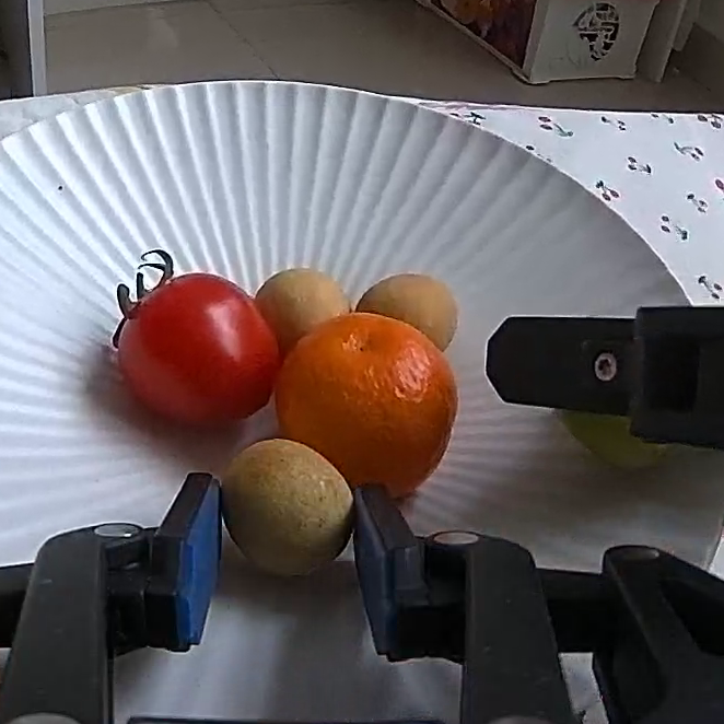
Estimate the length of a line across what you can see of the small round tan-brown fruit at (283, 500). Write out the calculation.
True size: about 2.5 cm
Edge pixels: (256, 444), (317, 568)
Size in pixels = sqrt((317 - 256)^2 + (568 - 444)^2) = 138 px
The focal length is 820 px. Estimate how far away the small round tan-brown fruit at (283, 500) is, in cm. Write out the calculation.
Distance from the camera = focal length * true size / size in pixels = 820 * 2.5 / 138 = 14.9 cm
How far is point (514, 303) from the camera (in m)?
0.227
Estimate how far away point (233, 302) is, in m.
0.199
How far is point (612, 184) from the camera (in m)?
0.324
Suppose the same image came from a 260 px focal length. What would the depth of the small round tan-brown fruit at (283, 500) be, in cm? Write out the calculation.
Distance from the camera = focal length * true size / size in pixels = 260 * 2.5 / 138 = 4.7 cm
